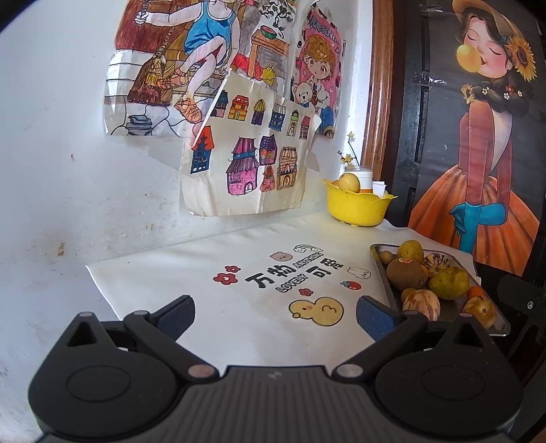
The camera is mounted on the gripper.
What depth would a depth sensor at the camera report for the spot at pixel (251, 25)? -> 35.7 cm
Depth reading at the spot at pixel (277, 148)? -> 52.9 cm
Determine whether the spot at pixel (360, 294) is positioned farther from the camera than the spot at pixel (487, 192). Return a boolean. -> false
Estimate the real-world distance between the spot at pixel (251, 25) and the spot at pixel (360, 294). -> 51.2 cm
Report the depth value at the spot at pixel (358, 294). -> 33.1 cm
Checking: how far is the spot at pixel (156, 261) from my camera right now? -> 33.2 cm
